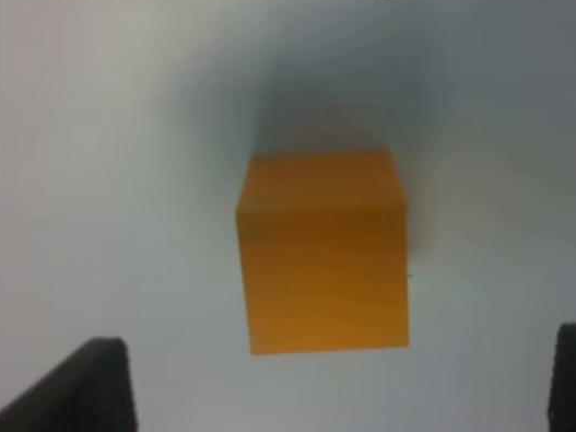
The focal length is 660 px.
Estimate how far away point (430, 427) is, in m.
0.23
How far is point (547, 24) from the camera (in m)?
0.18
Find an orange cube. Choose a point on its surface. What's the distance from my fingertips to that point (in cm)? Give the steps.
Where the fingertips would meet: at (327, 362), depth ≈ 12.0 cm
Orange cube: at (319, 218), depth ≈ 15.6 cm
Ahead = object depth - fingertip depth = 15.6 - 12.0 = 3.6 cm
Right of the fingertips ≈ -0.1 cm
Down from the fingertips ≈ -2.5 cm
Distance = sqrt(ahead^2 + right^2 + down^2) = sqrt(3.6^2 + (-0.1)^2 + (-2.5)^2) = 4.4 cm
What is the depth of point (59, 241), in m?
0.20
